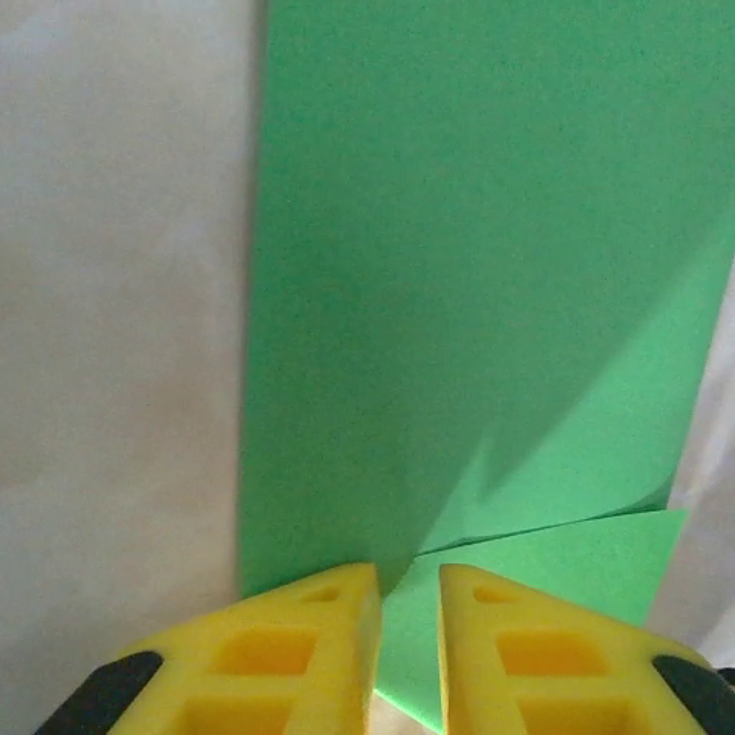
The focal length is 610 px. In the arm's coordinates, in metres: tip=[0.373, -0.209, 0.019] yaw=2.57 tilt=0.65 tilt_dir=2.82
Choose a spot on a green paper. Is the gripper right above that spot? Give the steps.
Green paper: pixel (504, 192)
Going straight down, the gripper lands at: (393, 582)
Offset right in the picture ≈ 0.019 m
Offset up in the picture ≈ 0.060 m
Picture right, in the arm's axes = (cos(yaw), sin(yaw)) = (cos(2.57), sin(2.57)) = (-0.841, 0.541)
Picture up, in the arm's axes = (-sin(yaw), cos(yaw)) = (-0.541, -0.841)
Move = offset right × picture right + offset up × picture up = 0.019 × (-0.841, 0.541) + 0.060 × (-0.541, -0.841) = (-0.048, -0.040) m
New position = tip + move = (0.373, -0.209) + (-0.048, -0.040) = (0.325, -0.249) m
Length of the move = √((-0.048)² + (-0.040)²) = 0.062 m
Lined up (within 0.02 m)? 0.062 ≥ 0.02, so no
